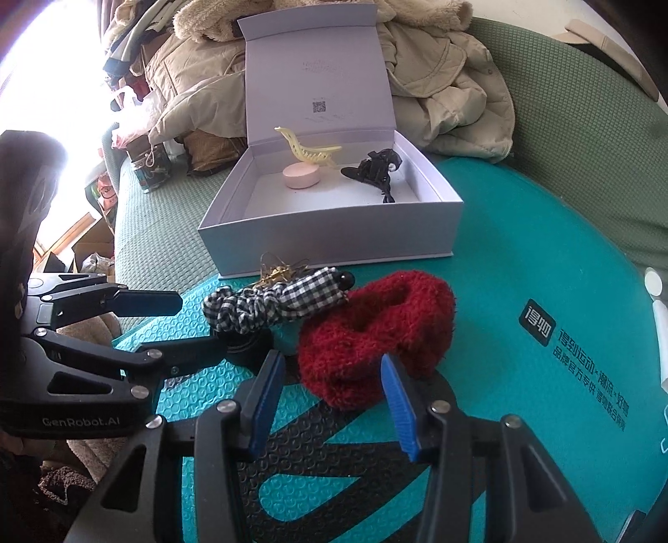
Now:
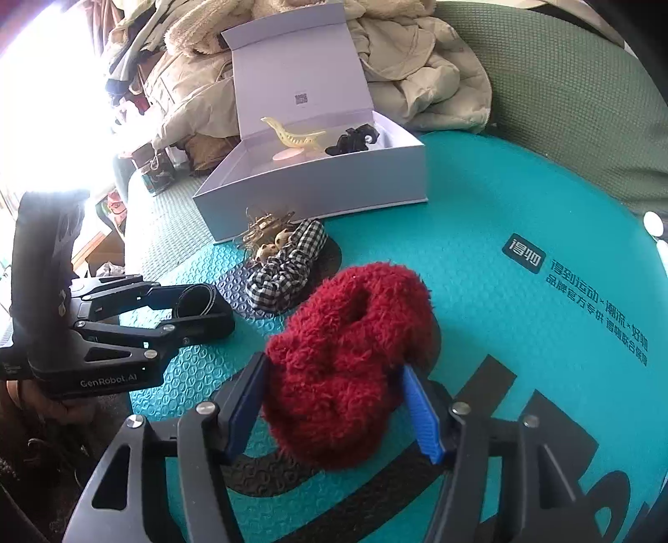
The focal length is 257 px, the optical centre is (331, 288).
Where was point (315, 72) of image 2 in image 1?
[336, 78]
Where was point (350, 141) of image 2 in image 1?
[374, 168]
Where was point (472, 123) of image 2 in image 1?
[492, 153]
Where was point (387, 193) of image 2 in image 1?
[413, 246]
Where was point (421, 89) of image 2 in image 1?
[447, 111]
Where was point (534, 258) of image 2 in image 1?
[545, 328]
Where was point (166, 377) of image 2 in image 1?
hidden
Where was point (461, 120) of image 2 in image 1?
[483, 149]
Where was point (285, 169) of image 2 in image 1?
[306, 213]
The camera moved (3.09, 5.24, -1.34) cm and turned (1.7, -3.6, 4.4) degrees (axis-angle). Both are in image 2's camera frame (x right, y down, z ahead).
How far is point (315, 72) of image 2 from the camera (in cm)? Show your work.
In image 1: (336, 78)
Lens distortion: too large to triangulate
Depth ≈ 32.2 cm
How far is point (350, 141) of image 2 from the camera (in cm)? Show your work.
In image 1: (374, 168)
Lens distortion: too large to triangulate
Depth ≈ 29.2 cm
